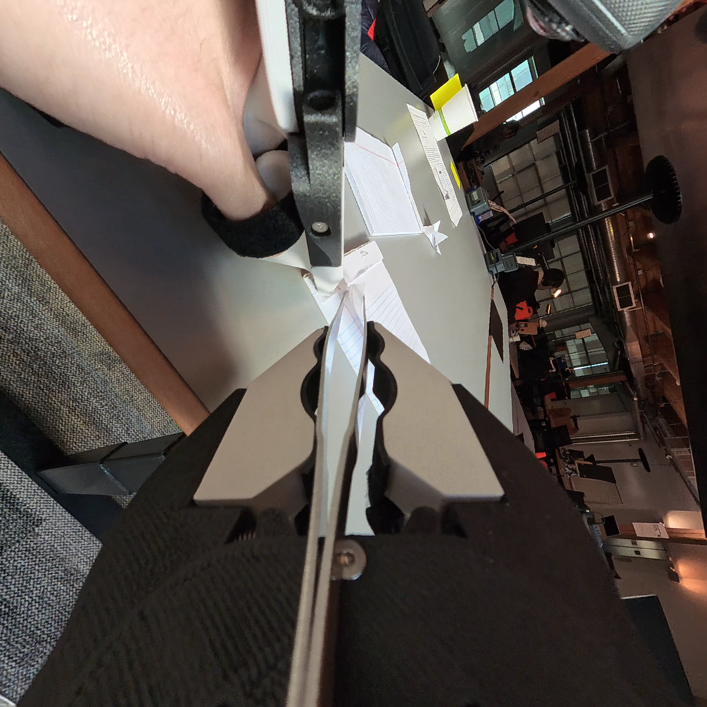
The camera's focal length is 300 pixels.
In this image, the crumpled paper scrap at column 434, row 235 is behind point column 404, row 286 by roughly 15.0 centimetres.
In this image, point column 693, row 594 is behind the notepad at column 386, row 306 by roughly 420.6 centimetres.
In this image, point column 693, row 260 is behind point column 38, row 563 by roughly 265.4 centimetres.
In this image, point column 21, row 616 is behind point column 326, row 446 by roughly 50.8 centimetres.
From where the picture was taken, point column 630, row 52 is about 291.7 centimetres away.
distance from point column 693, row 260 to the crumpled paper scrap at column 434, row 235 is roughly 480.1 centimetres
